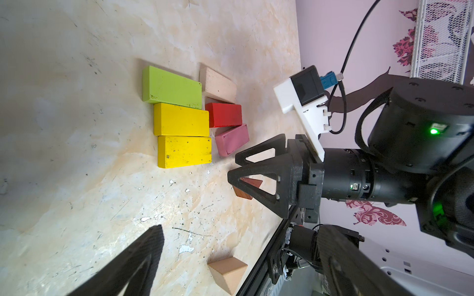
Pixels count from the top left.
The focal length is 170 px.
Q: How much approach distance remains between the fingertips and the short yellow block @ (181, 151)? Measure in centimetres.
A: 8.9 centimetres
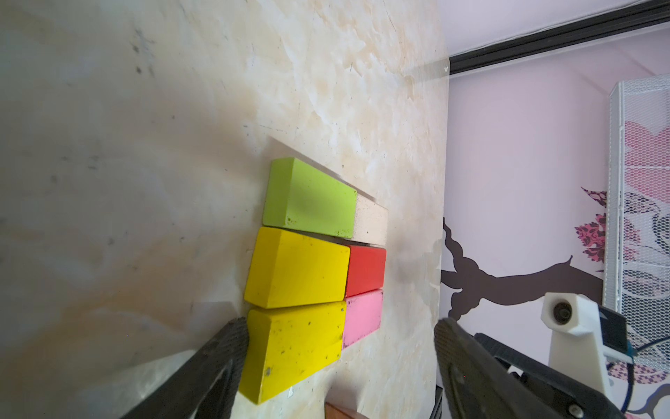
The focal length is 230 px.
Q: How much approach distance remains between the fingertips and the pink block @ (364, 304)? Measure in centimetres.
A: 5.0 centimetres
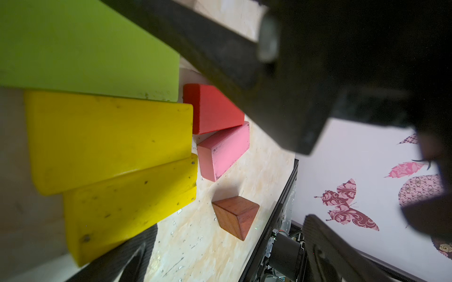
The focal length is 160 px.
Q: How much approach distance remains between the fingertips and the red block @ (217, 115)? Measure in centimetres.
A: 4.5 centimetres
